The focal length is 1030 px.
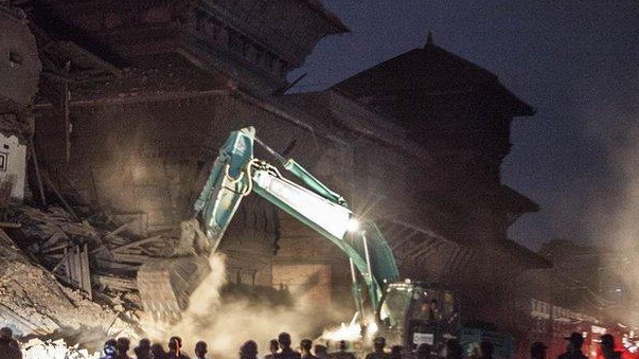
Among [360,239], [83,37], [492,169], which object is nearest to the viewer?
[360,239]

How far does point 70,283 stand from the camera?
80.3 ft

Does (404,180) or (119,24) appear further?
(404,180)

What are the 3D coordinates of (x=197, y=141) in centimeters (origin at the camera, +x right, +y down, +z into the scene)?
(-351, -110, 2959)

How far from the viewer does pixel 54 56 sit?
30480mm

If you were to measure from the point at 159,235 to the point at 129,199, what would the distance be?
247cm

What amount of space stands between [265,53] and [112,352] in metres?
25.8

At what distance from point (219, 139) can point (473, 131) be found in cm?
2441

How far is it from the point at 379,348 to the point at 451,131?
119ft

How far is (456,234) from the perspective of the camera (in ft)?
160

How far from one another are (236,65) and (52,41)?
26.1 feet

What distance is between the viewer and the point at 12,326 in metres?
20.4

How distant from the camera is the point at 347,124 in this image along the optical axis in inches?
1474

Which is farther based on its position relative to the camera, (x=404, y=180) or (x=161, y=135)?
(x=404, y=180)

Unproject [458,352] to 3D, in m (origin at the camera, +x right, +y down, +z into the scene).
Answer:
(2.11, 2.63, 15.78)

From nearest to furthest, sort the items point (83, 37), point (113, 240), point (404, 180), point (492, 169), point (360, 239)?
point (360, 239) < point (113, 240) < point (83, 37) < point (404, 180) < point (492, 169)

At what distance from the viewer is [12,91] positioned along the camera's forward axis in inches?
1073

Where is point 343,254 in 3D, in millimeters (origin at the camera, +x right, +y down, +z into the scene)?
(781, 2420, 33190)

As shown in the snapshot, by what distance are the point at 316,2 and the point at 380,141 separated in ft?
20.0

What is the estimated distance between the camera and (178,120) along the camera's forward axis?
2984cm

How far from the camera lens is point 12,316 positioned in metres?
20.5

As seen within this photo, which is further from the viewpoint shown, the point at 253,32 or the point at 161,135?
the point at 253,32

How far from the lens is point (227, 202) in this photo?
79.7 feet
